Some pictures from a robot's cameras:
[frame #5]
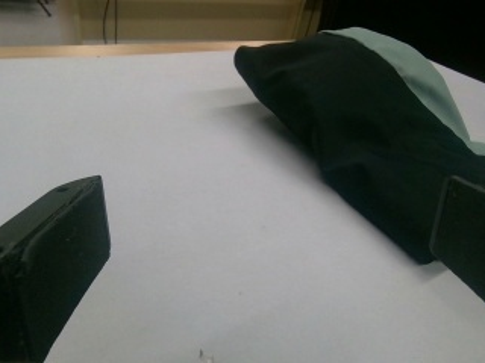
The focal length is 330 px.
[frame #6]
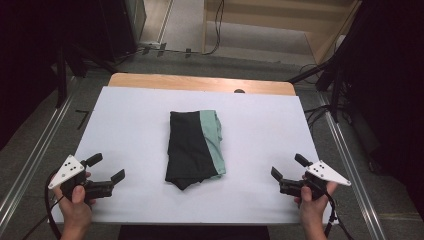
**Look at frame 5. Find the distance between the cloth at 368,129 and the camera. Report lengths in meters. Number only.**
0.267

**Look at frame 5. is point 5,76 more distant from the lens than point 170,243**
Yep.

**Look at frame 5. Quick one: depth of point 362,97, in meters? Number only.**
0.277

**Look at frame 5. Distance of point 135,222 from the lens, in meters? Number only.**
0.196

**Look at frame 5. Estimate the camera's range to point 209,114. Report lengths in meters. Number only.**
0.320

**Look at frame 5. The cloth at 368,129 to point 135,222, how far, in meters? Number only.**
0.193

